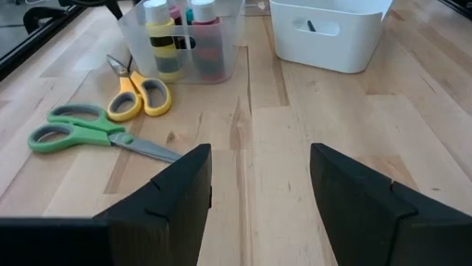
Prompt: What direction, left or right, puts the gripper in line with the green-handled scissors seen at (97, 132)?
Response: Left

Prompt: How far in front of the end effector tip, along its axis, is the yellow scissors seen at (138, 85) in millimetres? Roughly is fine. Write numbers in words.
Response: Two hundred sixty-two millimetres

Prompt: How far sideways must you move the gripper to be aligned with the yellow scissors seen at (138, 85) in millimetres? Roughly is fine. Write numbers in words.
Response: Left by one hundred thirty-two millimetres

